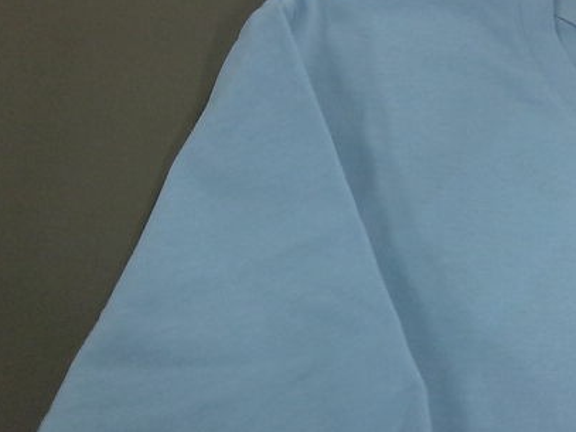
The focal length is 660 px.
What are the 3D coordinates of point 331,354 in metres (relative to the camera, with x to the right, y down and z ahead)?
(0.015, 0.047, 0.222)

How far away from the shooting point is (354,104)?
273mm

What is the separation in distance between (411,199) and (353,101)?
0.050 m

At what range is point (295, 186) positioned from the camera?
24.9cm

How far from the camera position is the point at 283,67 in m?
0.276

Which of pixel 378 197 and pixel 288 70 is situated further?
pixel 288 70

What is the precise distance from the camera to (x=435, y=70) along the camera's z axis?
28.3cm

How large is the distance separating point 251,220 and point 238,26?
0.095m

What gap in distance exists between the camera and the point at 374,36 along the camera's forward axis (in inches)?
11.36

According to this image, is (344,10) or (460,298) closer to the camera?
(460,298)

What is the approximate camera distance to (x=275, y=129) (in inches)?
10.23

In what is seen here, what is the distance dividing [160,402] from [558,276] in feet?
0.497

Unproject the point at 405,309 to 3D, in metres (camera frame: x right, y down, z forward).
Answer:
(0.043, 0.034, 0.236)

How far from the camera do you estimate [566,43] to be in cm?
29.4

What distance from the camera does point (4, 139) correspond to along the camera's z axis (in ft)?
0.846

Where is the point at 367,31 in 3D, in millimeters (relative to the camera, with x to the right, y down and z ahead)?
(35, -81, 289)

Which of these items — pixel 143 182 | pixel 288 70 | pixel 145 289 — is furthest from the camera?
pixel 288 70

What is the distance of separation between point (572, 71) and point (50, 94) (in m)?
0.222

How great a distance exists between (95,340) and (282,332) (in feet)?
0.201

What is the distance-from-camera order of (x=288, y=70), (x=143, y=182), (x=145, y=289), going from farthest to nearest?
1. (x=288, y=70)
2. (x=143, y=182)
3. (x=145, y=289)

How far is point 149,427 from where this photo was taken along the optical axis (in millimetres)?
214

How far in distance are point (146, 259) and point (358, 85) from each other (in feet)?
0.372

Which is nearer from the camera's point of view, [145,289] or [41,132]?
[145,289]
